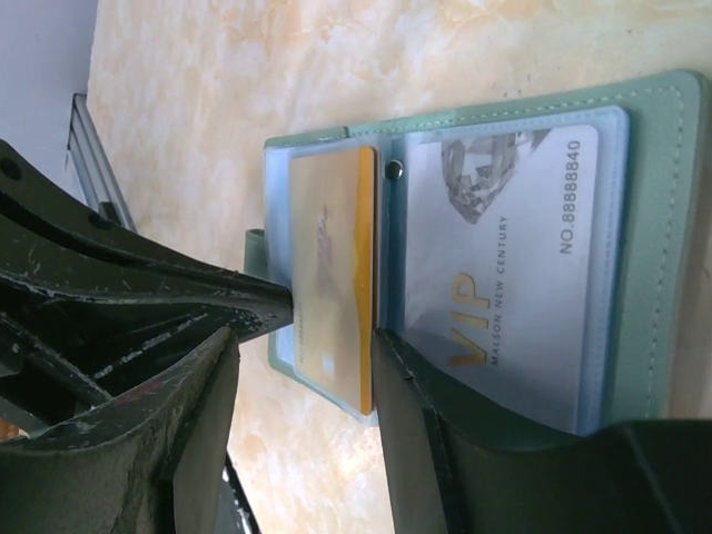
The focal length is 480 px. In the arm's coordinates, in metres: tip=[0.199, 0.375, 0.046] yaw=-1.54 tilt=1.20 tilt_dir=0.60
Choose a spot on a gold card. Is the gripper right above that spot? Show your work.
Gold card: at (326, 279)
Where the gripper would land: (354, 333)
Gap right in the image ~ -0.013 m
Gap up in the image ~ 0.017 m
Image right, in the arm's axes = (cos(yaw), sin(yaw)) = (cos(-1.54), sin(-1.54)) = (0.031, -1.000)
Image up, in the arm's axes = (-sin(yaw), cos(yaw)) = (1.000, 0.031)
Move = gap right * image right + gap up * image up = -0.013 * (0.031, -1.000) + 0.017 * (1.000, 0.031) = (0.017, 0.014) m
Target = tip + move = (0.199, 0.375) + (0.017, 0.014) = (0.216, 0.389) m
Distance to move = sqrt(0.017**2 + 0.014**2) = 0.022 m
Lined up (within 0.02 m)? 0.022 >= 0.02, so no
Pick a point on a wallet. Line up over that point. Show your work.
Wallet: at (666, 223)
Where the gripper would land: (354, 333)
Gap right in the image ~ 0.088 m
Gap up in the image ~ 0.028 m
Image right, in the arm's axes = (cos(yaw), sin(yaw)) = (cos(-1.54), sin(-1.54)) = (0.031, -1.000)
Image up, in the arm's axes = (-sin(yaw), cos(yaw)) = (1.000, 0.031)
Move = gap right * image right + gap up * image up = 0.088 * (0.031, -1.000) + 0.028 * (1.000, 0.031) = (0.031, -0.087) m
Target = tip + move = (0.199, 0.375) + (0.031, -0.087) = (0.230, 0.288) m
Distance to move = sqrt(0.031**2 + (-0.087)**2) = 0.092 m
Lined up already (within 0.02 m)? 0.092 >= 0.02, so no
